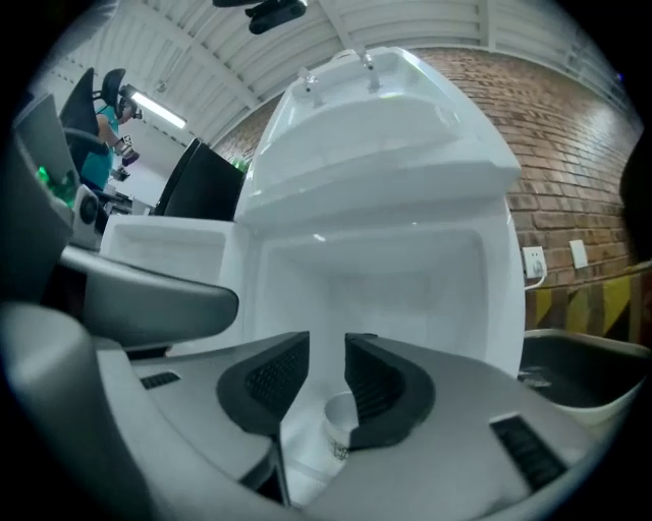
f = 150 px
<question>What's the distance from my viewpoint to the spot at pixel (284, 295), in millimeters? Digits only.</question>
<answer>220</answer>
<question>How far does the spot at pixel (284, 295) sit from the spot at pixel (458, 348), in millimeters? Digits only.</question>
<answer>310</answer>
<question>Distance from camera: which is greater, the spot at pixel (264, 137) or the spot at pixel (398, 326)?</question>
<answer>spot at pixel (398, 326)</answer>
